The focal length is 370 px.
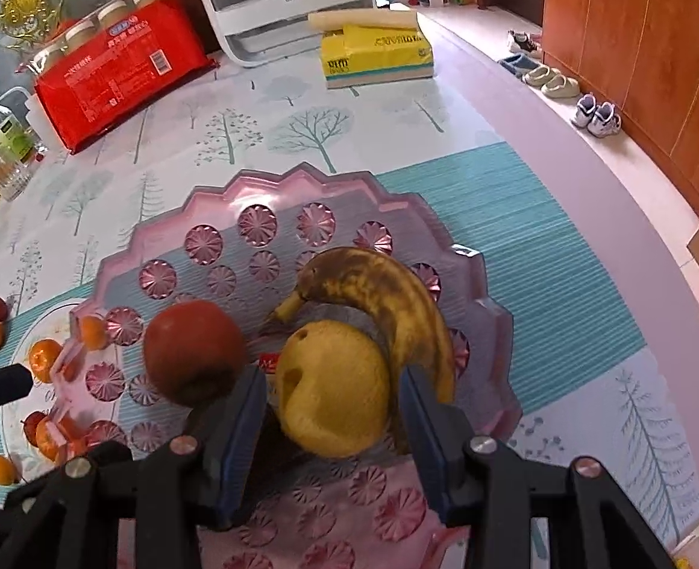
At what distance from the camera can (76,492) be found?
53 mm

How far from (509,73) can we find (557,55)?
1.800 meters

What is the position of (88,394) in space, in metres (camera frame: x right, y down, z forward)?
(-0.170, 0.073, 0.189)

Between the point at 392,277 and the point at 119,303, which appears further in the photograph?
the point at 119,303

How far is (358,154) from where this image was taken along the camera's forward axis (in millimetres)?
335

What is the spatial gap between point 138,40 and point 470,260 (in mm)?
592

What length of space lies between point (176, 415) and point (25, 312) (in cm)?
28.5

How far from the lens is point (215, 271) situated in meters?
0.251

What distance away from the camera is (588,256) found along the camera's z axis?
24.3 cm

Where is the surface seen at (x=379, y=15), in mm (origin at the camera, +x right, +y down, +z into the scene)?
(41, -319, 354)

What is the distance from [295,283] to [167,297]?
95 mm

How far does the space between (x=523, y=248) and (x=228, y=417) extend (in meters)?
0.242

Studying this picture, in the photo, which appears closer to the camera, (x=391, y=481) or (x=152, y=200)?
(x=391, y=481)

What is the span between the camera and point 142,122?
468mm

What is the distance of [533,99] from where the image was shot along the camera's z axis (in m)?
0.351

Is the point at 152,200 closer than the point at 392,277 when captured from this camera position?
No

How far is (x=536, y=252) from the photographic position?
9.96 inches

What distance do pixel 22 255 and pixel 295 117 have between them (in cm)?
42.7

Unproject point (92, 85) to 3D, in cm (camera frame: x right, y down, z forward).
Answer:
(-40.4, -31.5, 41.5)

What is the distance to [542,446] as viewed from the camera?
7.29 inches

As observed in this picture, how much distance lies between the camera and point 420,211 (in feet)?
0.657

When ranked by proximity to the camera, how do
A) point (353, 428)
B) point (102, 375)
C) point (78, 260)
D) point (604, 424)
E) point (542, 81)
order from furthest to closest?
point (542, 81) → point (78, 260) → point (102, 375) → point (604, 424) → point (353, 428)

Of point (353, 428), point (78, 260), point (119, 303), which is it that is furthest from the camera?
point (78, 260)
